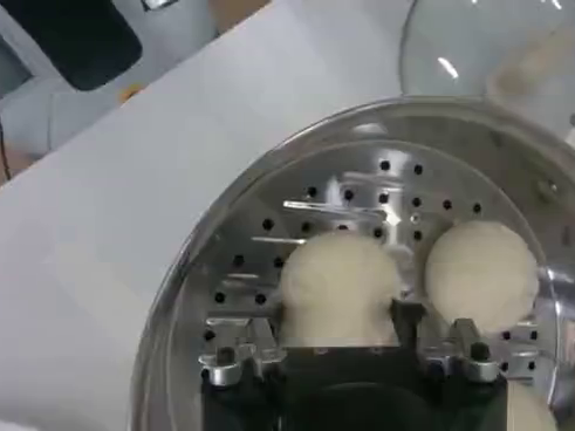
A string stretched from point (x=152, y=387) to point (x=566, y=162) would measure 25.6 cm.
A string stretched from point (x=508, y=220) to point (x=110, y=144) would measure 34.7 cm.
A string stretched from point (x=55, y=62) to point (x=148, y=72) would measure 17.0 cm.
